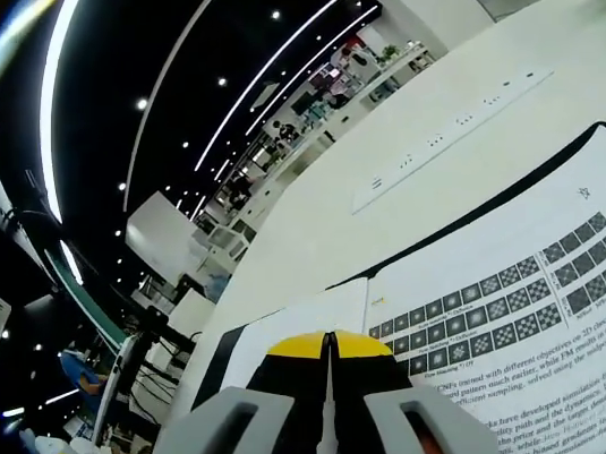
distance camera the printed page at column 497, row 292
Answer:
0.072 metres.
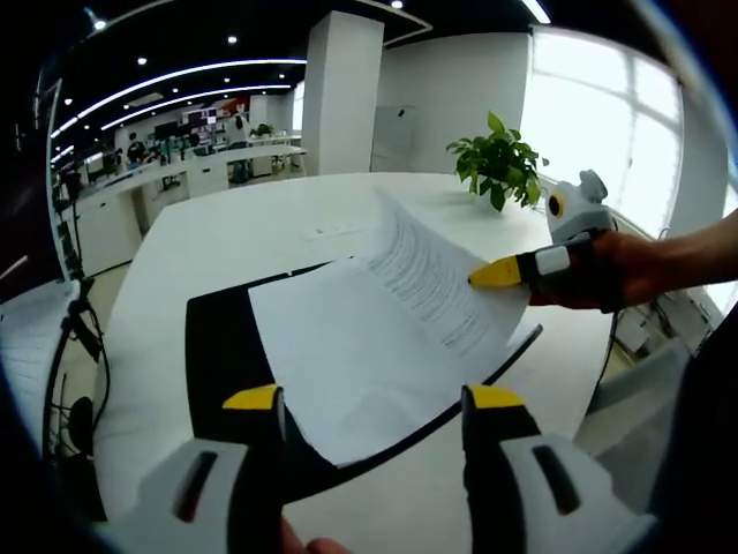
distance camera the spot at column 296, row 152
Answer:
2.119 metres.
